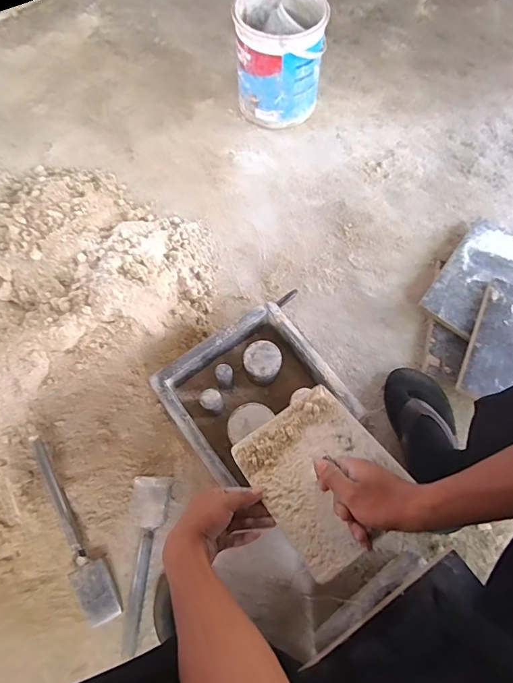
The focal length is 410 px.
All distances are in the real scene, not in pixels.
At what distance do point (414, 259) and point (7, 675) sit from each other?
3.249 feet

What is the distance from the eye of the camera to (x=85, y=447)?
71.7 centimetres

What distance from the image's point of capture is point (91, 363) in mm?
726

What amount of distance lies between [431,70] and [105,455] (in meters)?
1.116

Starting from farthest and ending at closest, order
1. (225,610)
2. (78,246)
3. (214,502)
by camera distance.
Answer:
(78,246)
(214,502)
(225,610)

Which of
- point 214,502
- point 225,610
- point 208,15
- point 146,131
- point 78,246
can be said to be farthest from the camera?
point 208,15

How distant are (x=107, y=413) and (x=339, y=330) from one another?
454 mm

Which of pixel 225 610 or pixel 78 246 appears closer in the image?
pixel 225 610

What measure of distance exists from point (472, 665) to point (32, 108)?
1267 mm

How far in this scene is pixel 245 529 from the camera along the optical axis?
1.707ft

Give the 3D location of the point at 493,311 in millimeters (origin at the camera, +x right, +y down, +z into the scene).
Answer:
(430, -53, 747)

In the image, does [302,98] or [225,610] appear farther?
[302,98]

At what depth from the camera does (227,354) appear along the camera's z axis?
2.341 feet

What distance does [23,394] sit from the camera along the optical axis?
70.5 cm

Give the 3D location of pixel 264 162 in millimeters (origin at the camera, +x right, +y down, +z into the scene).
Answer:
(18, -381, 901)

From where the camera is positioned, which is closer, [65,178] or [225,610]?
[225,610]

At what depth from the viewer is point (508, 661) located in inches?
10.92

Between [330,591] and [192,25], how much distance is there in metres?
1.287

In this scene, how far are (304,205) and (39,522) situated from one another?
762mm

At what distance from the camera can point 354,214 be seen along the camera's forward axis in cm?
86.8

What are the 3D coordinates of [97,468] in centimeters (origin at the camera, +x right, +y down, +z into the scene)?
(-26.8, 21.5, 69.5)

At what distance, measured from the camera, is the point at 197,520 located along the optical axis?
1.532ft

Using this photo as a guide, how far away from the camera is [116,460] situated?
70.7cm
